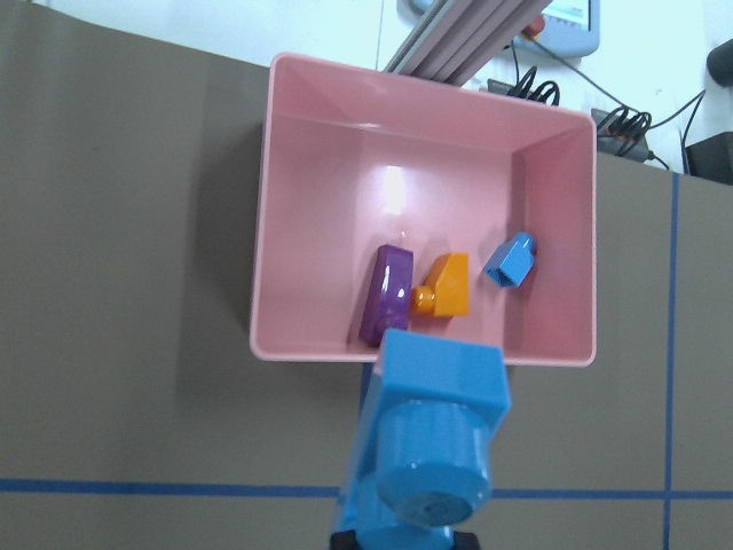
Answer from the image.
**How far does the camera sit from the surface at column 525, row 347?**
590 millimetres

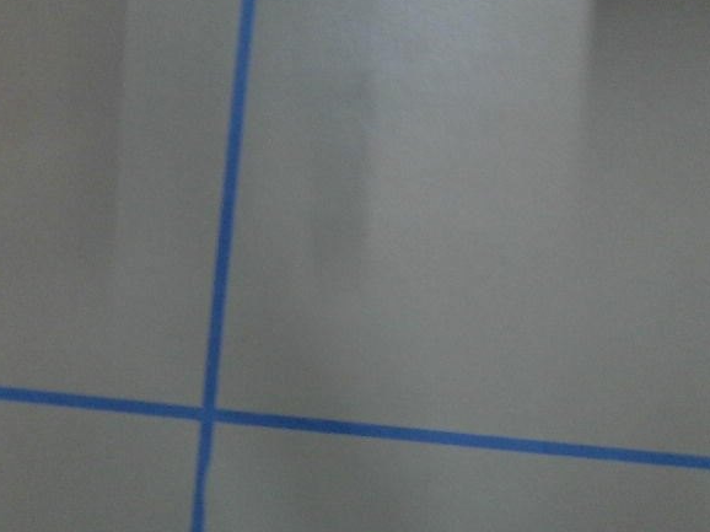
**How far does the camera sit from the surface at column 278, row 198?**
422 millimetres

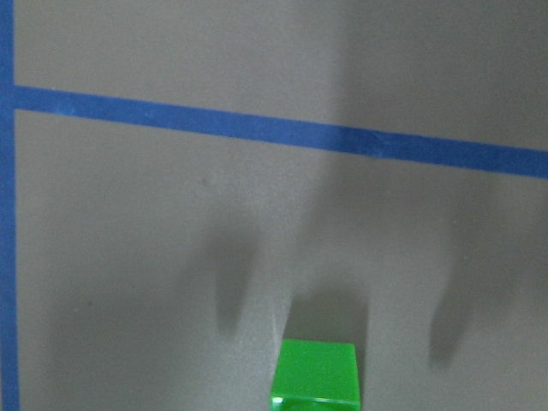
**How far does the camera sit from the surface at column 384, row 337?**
172 millimetres

